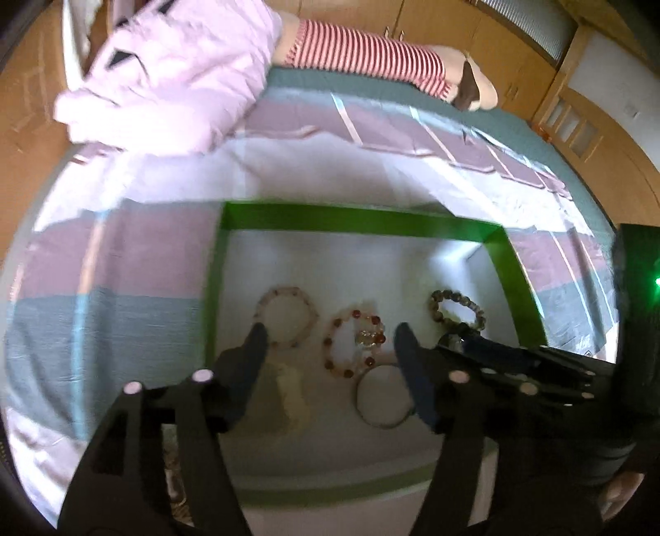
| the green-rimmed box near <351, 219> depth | 20.8 centimetres. |
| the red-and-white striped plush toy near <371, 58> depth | 59.6 centimetres. |
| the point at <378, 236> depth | 23.1 centimetres. |
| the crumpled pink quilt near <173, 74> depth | 26.1 centimetres. |
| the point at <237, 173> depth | 29.8 centimetres. |
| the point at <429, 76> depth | 63.6 centimetres. |
